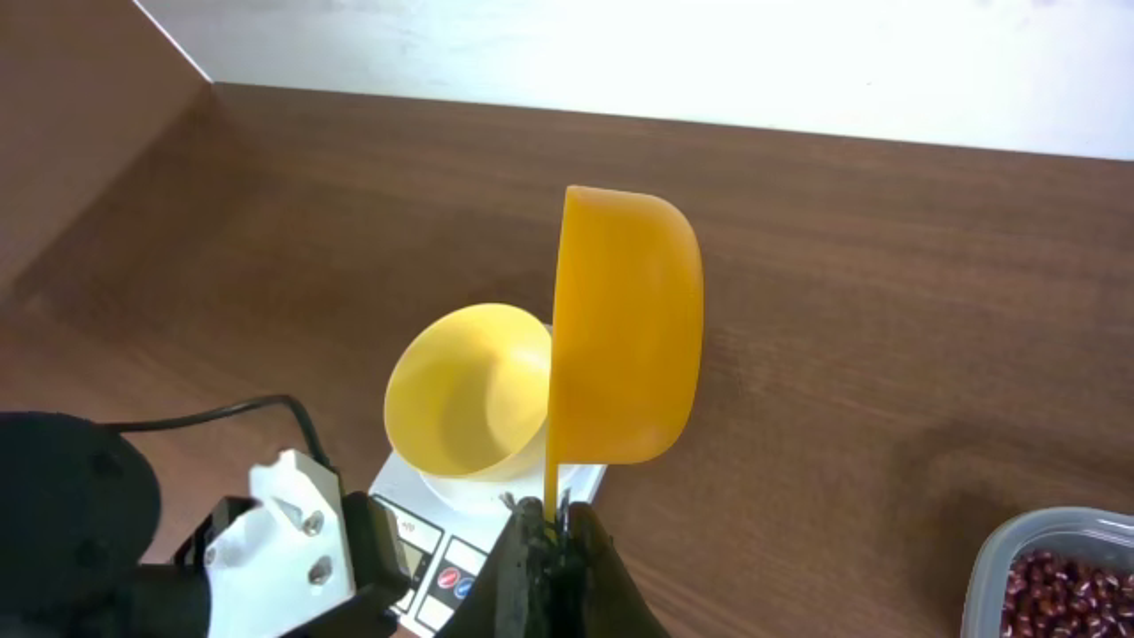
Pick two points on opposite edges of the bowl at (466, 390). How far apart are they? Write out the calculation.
True span: about 11.2 cm
Edge pixels: (460, 476), (473, 307)
Apparent span = sqrt((473 - 460)^2 + (476 - 307)^2) = 169 px
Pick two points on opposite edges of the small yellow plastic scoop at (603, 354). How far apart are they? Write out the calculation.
True span: about 2.8 cm
Edge pixels: (551, 352), (698, 360)
Apparent span = sqrt((698 - 551)^2 + (360 - 352)^2) = 147 px
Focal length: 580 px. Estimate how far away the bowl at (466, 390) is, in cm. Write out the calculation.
Distance from the camera = focal length * true span / apparent span = 580 * 11.2 / 169 = 38.4 cm
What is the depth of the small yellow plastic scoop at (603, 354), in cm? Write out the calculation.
Distance from the camera = focal length * true span / apparent span = 580 * 2.8 / 147 = 11.0 cm
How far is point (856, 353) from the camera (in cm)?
38.7
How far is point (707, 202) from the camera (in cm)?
49.5
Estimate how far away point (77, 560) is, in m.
0.150
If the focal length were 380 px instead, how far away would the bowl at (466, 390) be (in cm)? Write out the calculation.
Distance from the camera = focal length * true span / apparent span = 380 * 11.2 / 169 = 25.2 cm
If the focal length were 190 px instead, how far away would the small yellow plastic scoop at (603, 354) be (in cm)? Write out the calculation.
Distance from the camera = focal length * true span / apparent span = 190 * 2.8 / 147 = 3.6 cm
